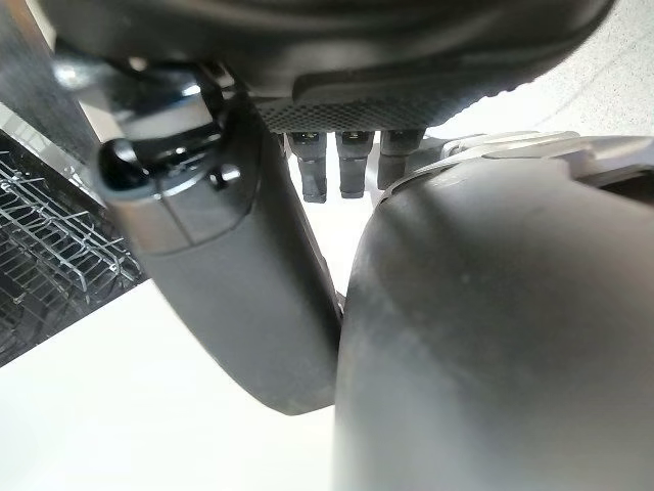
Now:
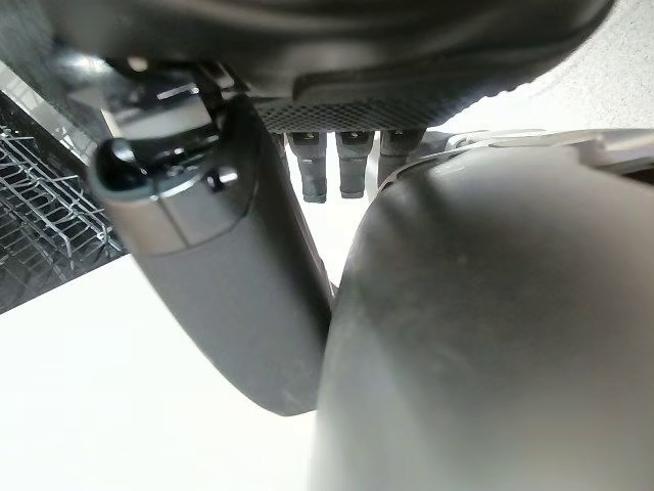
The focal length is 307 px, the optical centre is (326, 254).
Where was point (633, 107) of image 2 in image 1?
[626, 95]
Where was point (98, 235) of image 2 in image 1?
[111, 267]
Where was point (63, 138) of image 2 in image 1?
[72, 176]
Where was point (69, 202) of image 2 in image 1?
[81, 237]
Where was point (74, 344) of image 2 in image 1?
[93, 376]
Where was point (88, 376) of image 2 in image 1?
[109, 408]
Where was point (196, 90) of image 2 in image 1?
moved
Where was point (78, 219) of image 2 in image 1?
[90, 253]
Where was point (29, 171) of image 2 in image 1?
[41, 210]
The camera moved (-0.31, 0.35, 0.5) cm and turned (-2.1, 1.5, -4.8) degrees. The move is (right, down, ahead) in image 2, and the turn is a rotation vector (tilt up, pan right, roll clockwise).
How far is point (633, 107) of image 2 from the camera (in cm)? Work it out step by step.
Match in image 1: (626, 95)
Lens distortion: small
Without the rotation = (626, 95) rotated by (2.1, -1.5, 4.8) degrees = (628, 110)
Shift in x = 628 − 633 = -5 px, too small to triangulate
Depth by eye ≈ 58.3 cm
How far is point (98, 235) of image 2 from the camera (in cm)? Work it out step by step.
Match in image 1: (111, 267)
Lens distortion: small
Without the rotation = (111, 267) rotated by (2.1, -1.5, 4.8) degrees = (99, 237)
Shift in y = 237 − 235 = 2 px, too small to triangulate
Depth by eye ≈ 59.9 cm
